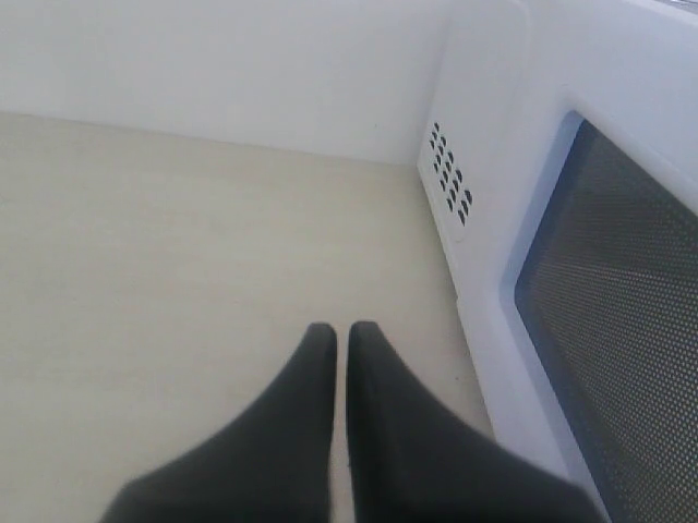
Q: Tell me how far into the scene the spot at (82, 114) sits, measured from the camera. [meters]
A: Around 0.65 meters.
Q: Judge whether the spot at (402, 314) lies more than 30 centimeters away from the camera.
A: Yes.
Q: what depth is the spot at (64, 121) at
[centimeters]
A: Around 66 centimeters.
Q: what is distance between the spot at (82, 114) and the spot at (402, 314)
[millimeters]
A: Around 473 millimeters.
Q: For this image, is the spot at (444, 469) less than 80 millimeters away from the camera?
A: Yes.
